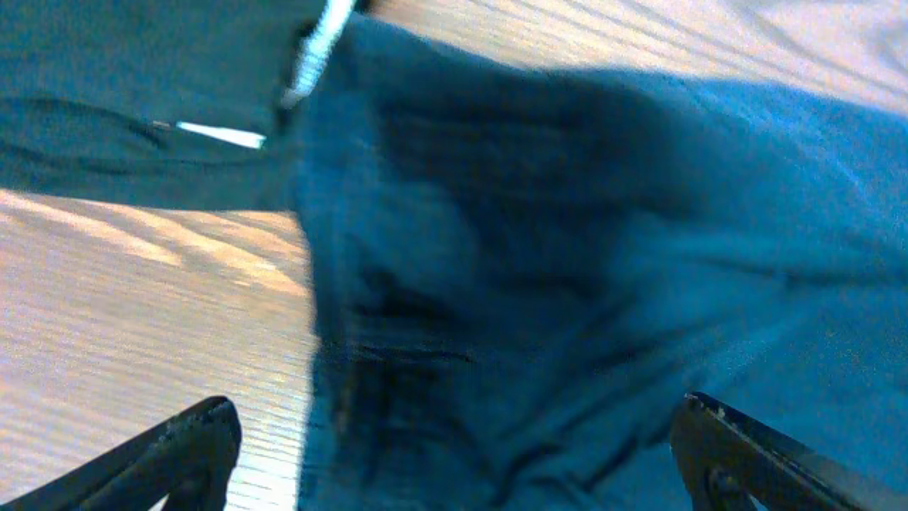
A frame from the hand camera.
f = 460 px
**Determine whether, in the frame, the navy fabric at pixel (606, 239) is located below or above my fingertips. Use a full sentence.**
In the frame, the navy fabric at pixel (606, 239) is above the fingertips.

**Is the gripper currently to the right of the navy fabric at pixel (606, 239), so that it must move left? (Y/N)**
N

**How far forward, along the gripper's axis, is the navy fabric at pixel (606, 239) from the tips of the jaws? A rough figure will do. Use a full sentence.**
For the fingertips to be even with the navy fabric at pixel (606, 239), the arm must advance 14 centimetres.

